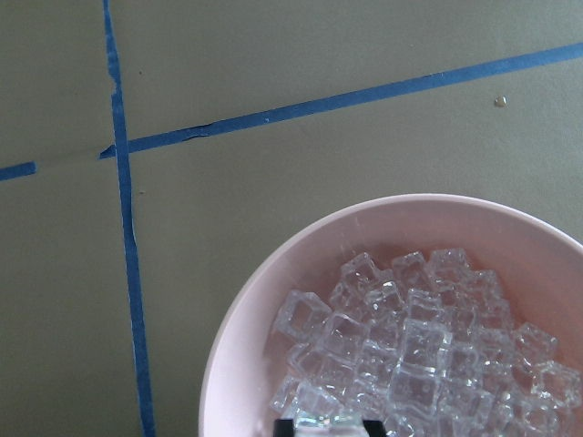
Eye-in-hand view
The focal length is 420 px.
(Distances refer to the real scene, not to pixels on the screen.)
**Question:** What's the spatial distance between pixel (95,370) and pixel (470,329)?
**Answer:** About 254 millimetres.

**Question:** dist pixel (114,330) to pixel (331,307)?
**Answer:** About 163 millimetres.

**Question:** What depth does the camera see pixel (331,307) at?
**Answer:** About 250 millimetres.

